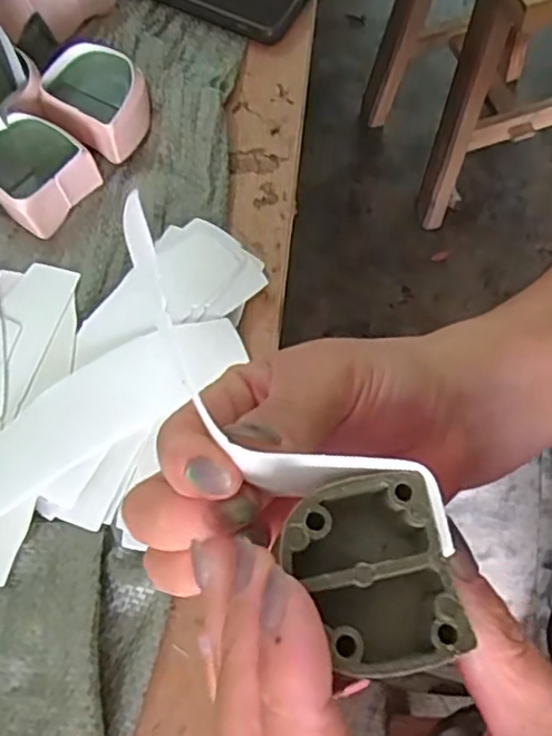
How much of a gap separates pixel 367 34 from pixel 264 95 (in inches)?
42.92

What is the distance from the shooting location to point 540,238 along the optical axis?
1.097 metres

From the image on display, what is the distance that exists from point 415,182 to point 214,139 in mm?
916

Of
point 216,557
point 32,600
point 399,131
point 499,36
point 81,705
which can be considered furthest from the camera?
point 399,131

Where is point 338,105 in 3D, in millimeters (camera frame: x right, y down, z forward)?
(114, -480, 1228)

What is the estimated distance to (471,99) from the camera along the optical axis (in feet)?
3.087

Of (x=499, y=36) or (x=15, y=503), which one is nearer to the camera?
(x=15, y=503)

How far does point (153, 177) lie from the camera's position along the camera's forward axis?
34.5 centimetres

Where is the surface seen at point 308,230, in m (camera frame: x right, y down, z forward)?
(0.054, -0.230, 1.125)

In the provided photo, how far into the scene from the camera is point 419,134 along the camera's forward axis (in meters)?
1.298

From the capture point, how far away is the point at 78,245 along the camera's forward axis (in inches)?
13.19

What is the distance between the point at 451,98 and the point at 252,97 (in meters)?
0.666

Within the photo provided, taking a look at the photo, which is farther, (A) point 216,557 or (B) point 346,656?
(A) point 216,557

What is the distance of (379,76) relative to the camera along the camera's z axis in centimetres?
114.5

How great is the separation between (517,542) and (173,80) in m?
0.323

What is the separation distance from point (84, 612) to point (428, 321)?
3.018 ft

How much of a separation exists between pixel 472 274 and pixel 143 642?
95.1 cm

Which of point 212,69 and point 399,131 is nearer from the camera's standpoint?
point 212,69

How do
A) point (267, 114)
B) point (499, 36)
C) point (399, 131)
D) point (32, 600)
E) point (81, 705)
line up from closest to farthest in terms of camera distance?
1. point (81, 705)
2. point (32, 600)
3. point (267, 114)
4. point (499, 36)
5. point (399, 131)

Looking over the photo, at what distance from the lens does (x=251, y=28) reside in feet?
1.241

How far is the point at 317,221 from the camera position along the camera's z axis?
113.0 cm

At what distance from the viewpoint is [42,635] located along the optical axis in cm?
26.5

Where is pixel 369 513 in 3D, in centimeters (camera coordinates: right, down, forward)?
(2.4, 3.7, 17.3)
